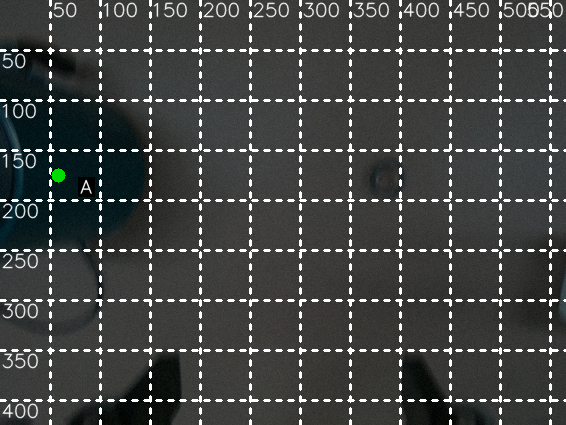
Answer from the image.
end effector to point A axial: 24 centimeters.
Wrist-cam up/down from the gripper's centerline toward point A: Up.
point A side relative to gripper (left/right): Left.
